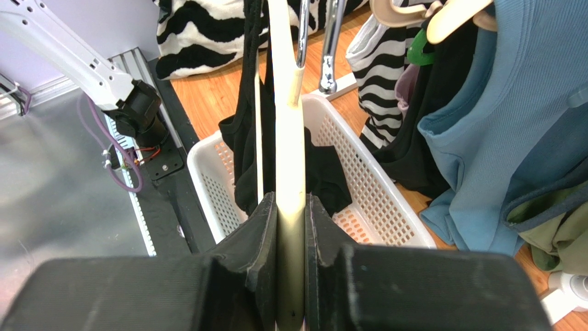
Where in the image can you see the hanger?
(290, 138)

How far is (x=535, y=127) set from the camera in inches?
10.58

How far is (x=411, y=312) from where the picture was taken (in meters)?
0.030

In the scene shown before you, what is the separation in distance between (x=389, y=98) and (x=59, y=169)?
66.7 centimetres

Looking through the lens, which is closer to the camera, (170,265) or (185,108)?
(170,265)

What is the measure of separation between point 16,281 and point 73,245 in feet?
0.332

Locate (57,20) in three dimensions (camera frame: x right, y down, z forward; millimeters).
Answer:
(-320, -197, 403)

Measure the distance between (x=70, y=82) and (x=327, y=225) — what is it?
86.9 centimetres

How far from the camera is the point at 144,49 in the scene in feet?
2.607

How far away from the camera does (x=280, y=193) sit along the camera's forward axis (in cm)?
12.0

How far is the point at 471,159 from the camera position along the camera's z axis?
1.150 ft

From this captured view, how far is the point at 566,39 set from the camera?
0.664ft

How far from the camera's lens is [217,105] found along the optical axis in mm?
673

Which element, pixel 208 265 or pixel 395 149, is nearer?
pixel 208 265

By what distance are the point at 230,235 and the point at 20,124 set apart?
33.83 inches

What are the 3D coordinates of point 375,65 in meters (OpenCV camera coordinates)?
(0.101, -0.118, 0.353)

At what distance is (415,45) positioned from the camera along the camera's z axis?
0.246 metres

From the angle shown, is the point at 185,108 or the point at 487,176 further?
the point at 185,108
